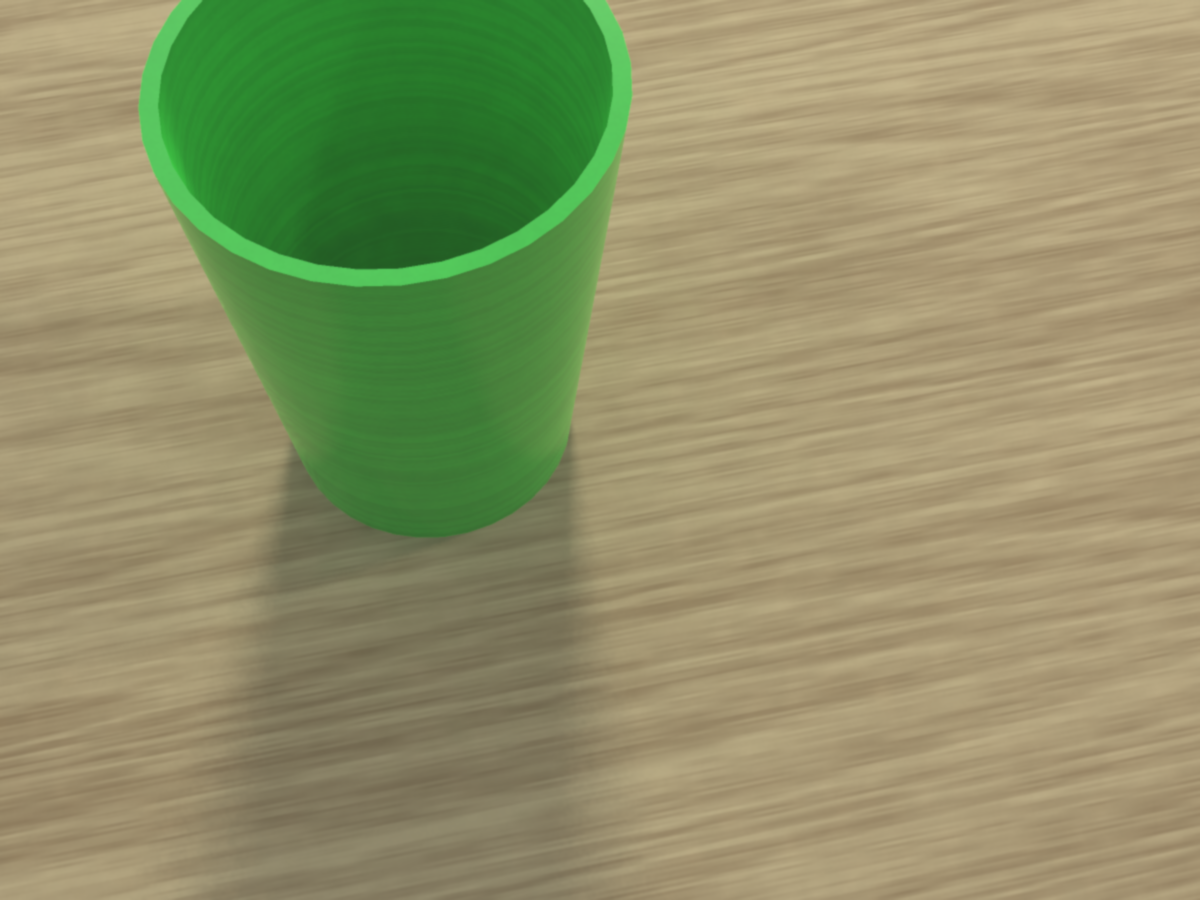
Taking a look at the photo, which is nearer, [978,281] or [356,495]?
[356,495]

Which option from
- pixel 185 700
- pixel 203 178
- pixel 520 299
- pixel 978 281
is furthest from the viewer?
pixel 978 281

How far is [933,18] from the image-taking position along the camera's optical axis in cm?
46.0

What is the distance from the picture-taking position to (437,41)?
0.362 metres

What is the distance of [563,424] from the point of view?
0.386 m

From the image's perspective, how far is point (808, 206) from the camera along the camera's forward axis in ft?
1.423

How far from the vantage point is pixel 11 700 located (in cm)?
37.7

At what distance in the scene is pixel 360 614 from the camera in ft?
1.266

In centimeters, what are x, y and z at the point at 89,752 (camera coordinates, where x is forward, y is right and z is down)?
(37.2, -9.1, 5.4)

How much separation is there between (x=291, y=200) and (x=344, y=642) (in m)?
0.081

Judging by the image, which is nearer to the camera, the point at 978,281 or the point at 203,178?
the point at 203,178

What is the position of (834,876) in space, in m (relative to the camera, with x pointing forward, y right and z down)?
(0.359, 0.040, 0.073)

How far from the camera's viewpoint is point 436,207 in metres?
0.395

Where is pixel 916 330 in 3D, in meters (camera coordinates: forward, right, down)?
(0.417, 0.063, -0.024)

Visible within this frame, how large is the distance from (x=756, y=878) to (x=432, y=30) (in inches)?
6.16

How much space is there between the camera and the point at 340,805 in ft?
1.203

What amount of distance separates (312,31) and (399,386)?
67 millimetres

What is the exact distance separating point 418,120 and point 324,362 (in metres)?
0.066

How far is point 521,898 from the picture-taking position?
35.8cm

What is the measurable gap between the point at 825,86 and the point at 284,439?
5.56 inches

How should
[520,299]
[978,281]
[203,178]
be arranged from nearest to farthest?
1. [520,299]
2. [203,178]
3. [978,281]

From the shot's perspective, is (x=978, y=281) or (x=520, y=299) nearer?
(x=520, y=299)

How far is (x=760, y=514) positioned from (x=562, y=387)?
0.052 meters
